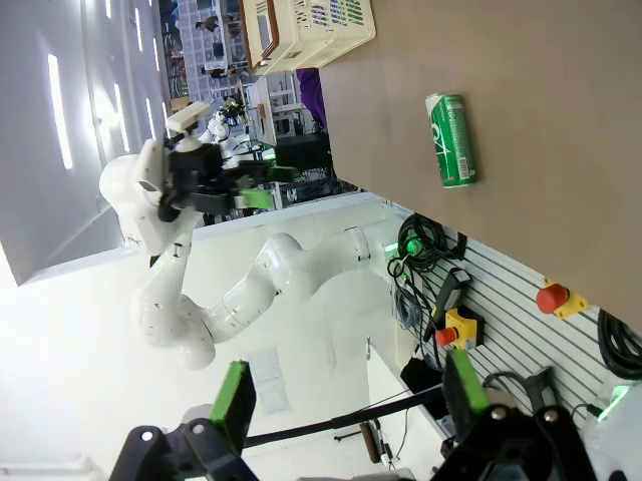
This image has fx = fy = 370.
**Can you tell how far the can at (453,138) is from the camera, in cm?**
About 44.4 centimetres from the camera.

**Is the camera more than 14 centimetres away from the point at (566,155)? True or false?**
True

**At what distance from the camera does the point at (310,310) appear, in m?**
I'd estimate 1.254 metres.

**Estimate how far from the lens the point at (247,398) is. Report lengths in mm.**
The point at (247,398) sits about 139 millimetres away.

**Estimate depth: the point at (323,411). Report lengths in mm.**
The point at (323,411) sits about 1393 millimetres away.

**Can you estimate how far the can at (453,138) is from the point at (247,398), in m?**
Close to 0.428 metres.

